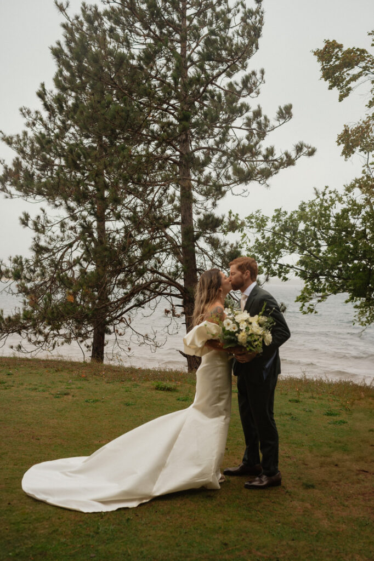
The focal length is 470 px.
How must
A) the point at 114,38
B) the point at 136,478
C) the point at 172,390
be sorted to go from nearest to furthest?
the point at 136,478 → the point at 172,390 → the point at 114,38

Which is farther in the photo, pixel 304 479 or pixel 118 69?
pixel 118 69

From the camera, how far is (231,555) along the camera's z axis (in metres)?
3.46

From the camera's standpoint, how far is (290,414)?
26.7ft

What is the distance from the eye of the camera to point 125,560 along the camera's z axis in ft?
11.0

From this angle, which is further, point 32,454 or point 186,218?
point 186,218

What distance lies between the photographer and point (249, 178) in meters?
11.9

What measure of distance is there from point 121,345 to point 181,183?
2196cm

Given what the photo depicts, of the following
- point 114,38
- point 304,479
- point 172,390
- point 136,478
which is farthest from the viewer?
point 114,38

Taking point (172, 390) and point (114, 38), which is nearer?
point (172, 390)

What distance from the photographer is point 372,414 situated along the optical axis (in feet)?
27.6

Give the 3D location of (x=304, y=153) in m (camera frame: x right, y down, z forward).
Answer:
(3.15, -3.42, 12.55)

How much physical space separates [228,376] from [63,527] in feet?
6.77

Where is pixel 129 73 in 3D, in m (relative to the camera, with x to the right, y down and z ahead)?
(-1.46, -5.21, 11.73)

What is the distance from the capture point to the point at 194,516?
4074mm

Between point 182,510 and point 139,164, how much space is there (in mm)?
7902

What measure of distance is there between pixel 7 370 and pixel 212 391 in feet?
28.4

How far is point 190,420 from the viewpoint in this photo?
470 centimetres

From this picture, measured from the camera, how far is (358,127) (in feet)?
48.0

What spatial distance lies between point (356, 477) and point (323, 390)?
18.8 ft

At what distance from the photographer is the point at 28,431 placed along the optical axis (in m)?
6.63

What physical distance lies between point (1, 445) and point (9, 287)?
7.46 m

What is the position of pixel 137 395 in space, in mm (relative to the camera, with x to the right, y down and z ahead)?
(-983, 2301, 9336)
